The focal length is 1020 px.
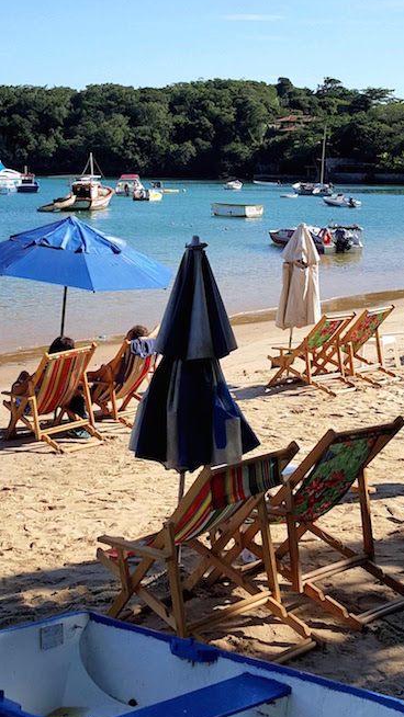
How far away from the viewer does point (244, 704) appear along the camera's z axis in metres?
3.37

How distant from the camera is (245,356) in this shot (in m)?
14.0

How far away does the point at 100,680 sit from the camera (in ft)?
13.1

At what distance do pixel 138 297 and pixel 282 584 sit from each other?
1728 cm

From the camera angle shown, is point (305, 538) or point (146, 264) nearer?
point (305, 538)

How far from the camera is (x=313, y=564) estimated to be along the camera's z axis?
583cm

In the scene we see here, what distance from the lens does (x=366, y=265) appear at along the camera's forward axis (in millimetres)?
33526

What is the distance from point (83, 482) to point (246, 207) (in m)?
53.2

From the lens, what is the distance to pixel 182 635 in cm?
464

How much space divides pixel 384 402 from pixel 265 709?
675 cm

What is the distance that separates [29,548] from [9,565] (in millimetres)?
295

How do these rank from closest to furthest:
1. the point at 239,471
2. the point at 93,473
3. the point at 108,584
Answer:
the point at 239,471, the point at 108,584, the point at 93,473

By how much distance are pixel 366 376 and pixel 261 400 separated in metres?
1.65

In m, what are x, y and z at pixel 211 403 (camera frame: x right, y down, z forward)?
(0.05, 0.22, 5.08)

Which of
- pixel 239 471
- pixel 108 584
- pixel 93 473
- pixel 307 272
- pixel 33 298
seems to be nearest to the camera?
pixel 239 471

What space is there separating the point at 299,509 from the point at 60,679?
5.00 ft

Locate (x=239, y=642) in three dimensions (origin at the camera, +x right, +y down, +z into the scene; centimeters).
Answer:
(17, 129, 483)

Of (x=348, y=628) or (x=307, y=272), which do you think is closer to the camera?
(x=348, y=628)

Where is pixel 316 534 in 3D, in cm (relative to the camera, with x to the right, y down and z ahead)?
(59, 90, 540)

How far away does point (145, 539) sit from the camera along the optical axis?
211 inches

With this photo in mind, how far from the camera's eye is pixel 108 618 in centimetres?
401

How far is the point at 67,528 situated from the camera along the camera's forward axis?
6.51 meters

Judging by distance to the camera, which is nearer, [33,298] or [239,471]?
[239,471]
